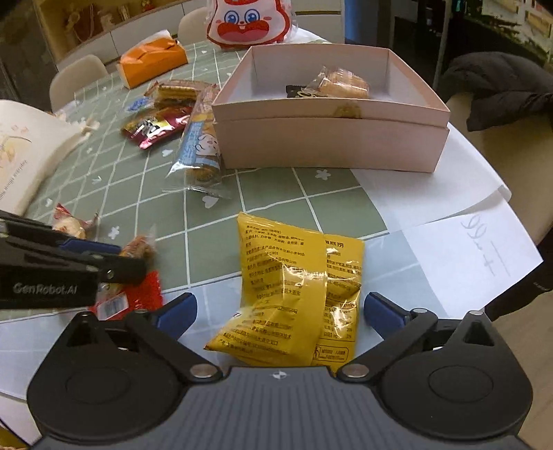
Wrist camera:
[request] Is the red packet seen at (130, 294) located more distant from the camera compared to pixel (337, 293)?
A) Yes B) No
[reply] A
[request] I want the one farther from the camera, the wrapped bun seen at (340, 85) or the yellow snack bag seen at (294, 298).
A) the yellow snack bag B) the wrapped bun
[reply] B
[request] Estimate the camera's range to the pink open box seen at (332, 114).
A) 47.6 centimetres B) 11.2 centimetres C) 29.4 centimetres D) 18.2 centimetres
[reply] D
[request] What distance separates pixel (76, 176) from the camera?
A) 27.4 centimetres B) 48.1 centimetres
[reply] A
[request] From where the camera is, is pixel (384, 37) the more distant one compared to pixel (187, 340)?
A) Yes B) No
[reply] A
[request] distance camera pixel (233, 413)
A) 2.1 centimetres B) 4.3 centimetres
[reply] B
